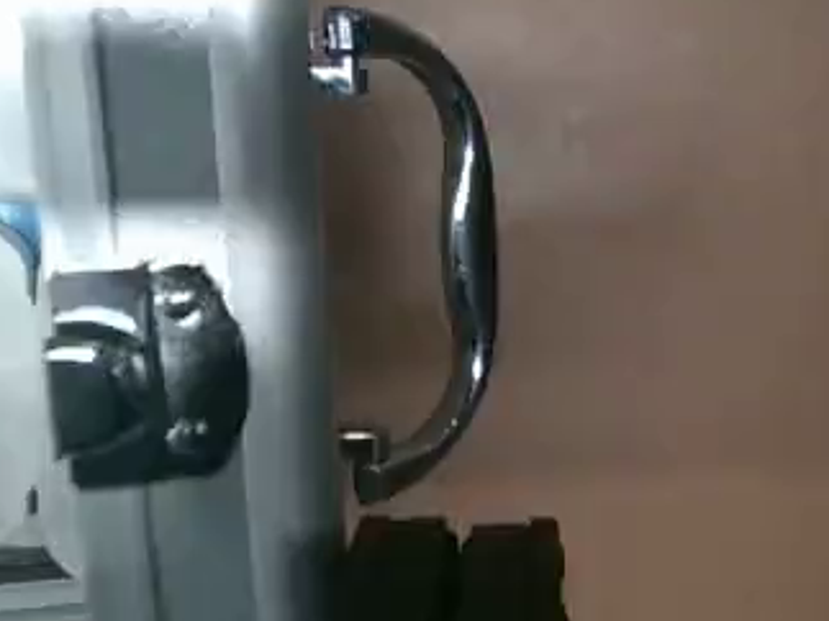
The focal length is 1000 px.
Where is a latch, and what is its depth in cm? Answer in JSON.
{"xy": [142, 373], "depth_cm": 14.3}
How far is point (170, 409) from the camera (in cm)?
14.6
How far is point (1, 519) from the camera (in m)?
0.343
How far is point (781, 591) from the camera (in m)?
0.483
